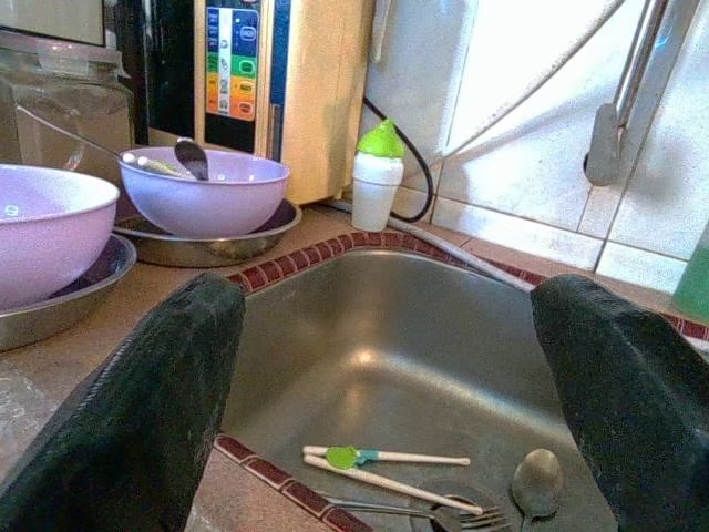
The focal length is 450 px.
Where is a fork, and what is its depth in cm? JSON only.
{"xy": [443, 513], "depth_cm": 35.4}
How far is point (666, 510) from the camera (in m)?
0.06
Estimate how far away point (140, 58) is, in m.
0.50
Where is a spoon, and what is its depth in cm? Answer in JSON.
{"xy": [537, 483], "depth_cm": 38.4}
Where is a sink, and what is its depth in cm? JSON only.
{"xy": [388, 345], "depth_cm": 49.0}
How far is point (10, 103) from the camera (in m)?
0.39
